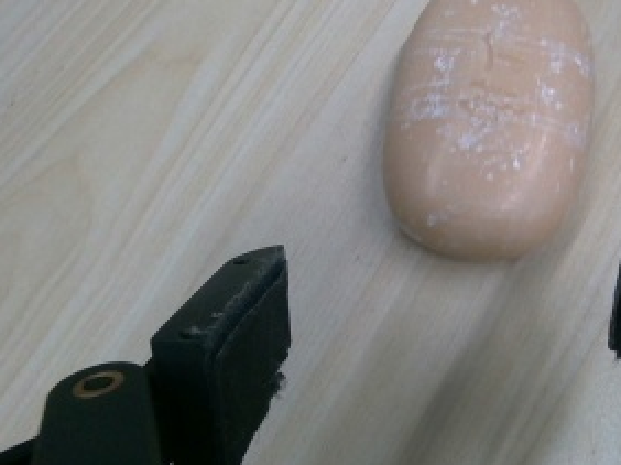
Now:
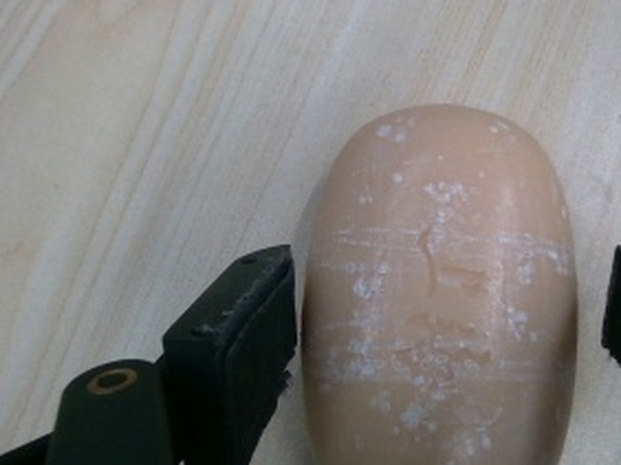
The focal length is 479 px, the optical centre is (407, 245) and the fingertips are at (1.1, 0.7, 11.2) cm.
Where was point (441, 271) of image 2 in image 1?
[497, 56]
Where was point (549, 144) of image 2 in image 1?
[585, 9]
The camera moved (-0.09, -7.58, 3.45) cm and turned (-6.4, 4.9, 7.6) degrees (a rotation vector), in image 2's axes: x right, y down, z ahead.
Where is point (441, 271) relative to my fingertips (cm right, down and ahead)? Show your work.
Match in image 1: (497, 56)
Lens distortion: small
Corrected for the turn = (497, 56) rotated by (6.4, -4.9, -7.6) degrees = (429, -15)
Parallax in y = -15 - 271 = -286 px
Pixels from centre = -15 - 245 = -260 px
Depth = (focal length · move down - pixels from centre · move ahead) / parallax = (479 · (-7.58) - (-260) · 3.45) / (-286) = (-3630.82 - (-897)) / (-286) = -2733.82 / (-286) = 9.6 cm
Right of the camera = (x - centre x) · depth / focal length = (441 - 407) · 9.6 / 479 = 0.7 cm
Down from the camera = (y - centre y) · depth / focal length = (271 - 245) · 9.6 / 479 = 0.5 cm
Offset = (right, down, depth) - fingertips = (0.7, 0.5, 9.6) - (1.1, 0.7, 11.2) = (-0.4, -0.2, -1.6) cm
Would closing now pinch that exact spot? yes
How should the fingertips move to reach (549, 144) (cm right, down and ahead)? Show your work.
Match in image 1: (585, 9)
Lens distortion: small
Corrected for the turn = (585, 9) rotated by (6.4, -4.9, -7.6) degrees = (513, -75)
Parallax in y = -75 - 144 = -219 px
Pixels from centre = -75 - 245 = -320 px
Depth = (focal length · move down - pixels from centre · move ahead) / parallax = (479 · (-7.58) - (-320) · 3.45) / (-219) = (-3630.82 - (-1104)) / (-219) = -2526.82 / (-219) = 11.5 cm
Right of the camera = (x - centre x) · depth / focal length = (549 - 407) · 11.5 / 479 = 3.4 cm
Down from the camera = (y - centre y) · depth / focal length = (144 - 245) · 11.5 / 479 = -2.4 cm
Offset = (right, down, depth) - fingertips = (3.4, -2.4, 11.5) - (1.1, 0.7, 11.2) = (2.3, -3.1, 0.3) cm
Would closing now pinch that exact spot? no
